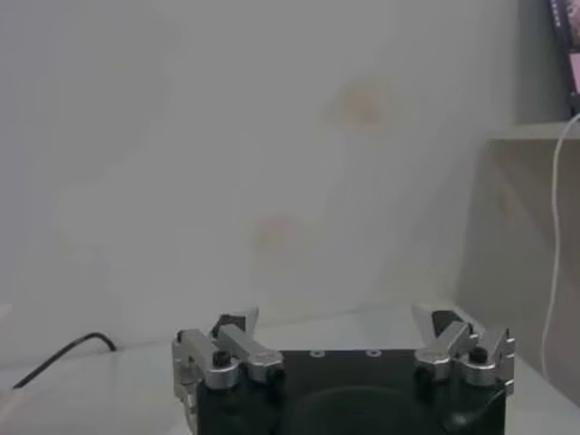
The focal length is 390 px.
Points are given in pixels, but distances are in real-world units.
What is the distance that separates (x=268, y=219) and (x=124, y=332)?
10.85 inches

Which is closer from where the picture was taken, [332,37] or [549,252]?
[332,37]

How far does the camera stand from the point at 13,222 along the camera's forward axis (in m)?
0.564

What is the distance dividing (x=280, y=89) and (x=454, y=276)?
0.400m

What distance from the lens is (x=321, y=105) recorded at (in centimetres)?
55.7

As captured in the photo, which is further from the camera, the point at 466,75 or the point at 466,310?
the point at 466,310

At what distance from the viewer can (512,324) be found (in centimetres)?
64.0

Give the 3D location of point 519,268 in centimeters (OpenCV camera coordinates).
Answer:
(38.6, 8.6, 62.3)

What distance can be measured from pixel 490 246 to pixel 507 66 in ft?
0.917

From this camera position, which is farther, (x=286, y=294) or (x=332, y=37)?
(x=286, y=294)

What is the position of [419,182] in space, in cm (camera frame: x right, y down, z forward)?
(20.1, -5.4, 58.7)

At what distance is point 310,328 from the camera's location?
581 millimetres

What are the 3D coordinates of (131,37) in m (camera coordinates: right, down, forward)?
(-0.206, -0.235, 0.525)

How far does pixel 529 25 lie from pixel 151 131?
57.3cm

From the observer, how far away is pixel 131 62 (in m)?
0.530

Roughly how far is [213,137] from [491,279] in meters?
0.498

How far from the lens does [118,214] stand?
0.565m

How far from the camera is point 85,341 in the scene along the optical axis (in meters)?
0.598

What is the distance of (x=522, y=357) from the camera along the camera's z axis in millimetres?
645

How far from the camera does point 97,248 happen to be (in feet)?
1.874

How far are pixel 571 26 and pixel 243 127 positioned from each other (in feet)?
1.572
